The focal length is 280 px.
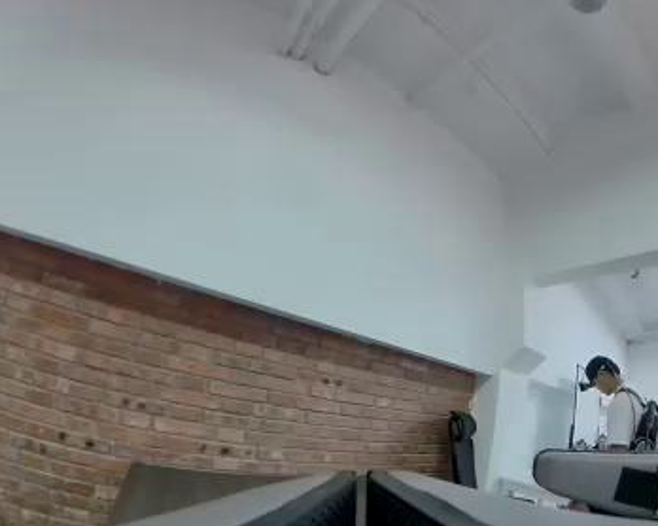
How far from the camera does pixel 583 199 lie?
1.599m

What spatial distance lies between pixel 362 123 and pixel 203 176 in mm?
958

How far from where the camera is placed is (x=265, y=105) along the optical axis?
134.6cm

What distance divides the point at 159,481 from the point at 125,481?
0.362ft

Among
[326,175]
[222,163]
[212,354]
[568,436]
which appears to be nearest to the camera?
[212,354]

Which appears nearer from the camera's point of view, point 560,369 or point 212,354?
point 212,354

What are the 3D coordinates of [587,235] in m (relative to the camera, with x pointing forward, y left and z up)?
(1.475, -1.662, 0.269)

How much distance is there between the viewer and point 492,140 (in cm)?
208.9

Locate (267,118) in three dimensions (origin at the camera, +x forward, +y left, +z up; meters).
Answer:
(1.327, 0.291, 0.683)

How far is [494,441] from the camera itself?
1353 mm

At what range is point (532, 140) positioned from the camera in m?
1.960

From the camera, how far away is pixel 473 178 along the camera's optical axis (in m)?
2.080

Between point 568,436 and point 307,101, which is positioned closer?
point 307,101

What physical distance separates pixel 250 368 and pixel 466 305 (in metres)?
1.280

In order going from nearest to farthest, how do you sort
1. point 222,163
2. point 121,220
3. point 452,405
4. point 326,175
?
point 121,220 < point 222,163 < point 326,175 < point 452,405

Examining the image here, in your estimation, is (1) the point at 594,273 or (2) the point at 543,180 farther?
(2) the point at 543,180

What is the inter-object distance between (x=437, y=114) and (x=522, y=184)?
92.7 cm

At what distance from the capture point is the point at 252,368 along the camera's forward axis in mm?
1088

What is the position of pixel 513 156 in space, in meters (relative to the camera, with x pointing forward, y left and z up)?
(2.142, -1.510, 0.973)

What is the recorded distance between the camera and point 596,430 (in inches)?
79.06

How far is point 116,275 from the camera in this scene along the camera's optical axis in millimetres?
968

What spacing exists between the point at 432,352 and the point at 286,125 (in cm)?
134.3

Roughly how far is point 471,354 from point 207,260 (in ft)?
4.895
